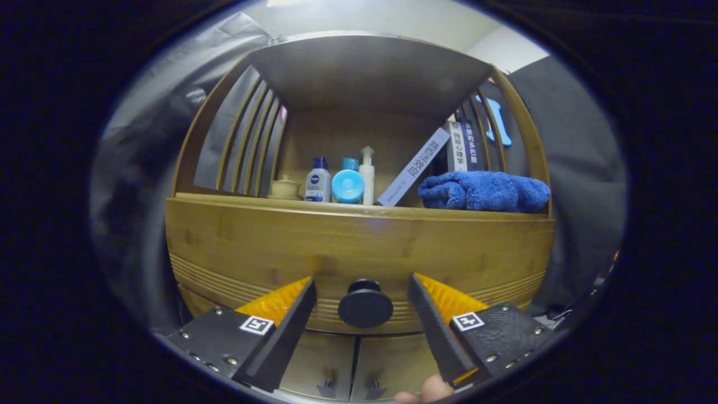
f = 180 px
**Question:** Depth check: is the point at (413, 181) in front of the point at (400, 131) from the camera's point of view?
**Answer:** Yes.

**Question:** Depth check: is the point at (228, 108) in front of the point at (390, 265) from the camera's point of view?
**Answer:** No.

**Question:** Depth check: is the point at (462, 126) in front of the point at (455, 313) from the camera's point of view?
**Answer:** No.

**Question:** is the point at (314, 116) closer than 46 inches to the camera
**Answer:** Yes.

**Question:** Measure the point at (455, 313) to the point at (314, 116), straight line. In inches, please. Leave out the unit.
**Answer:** 25.4

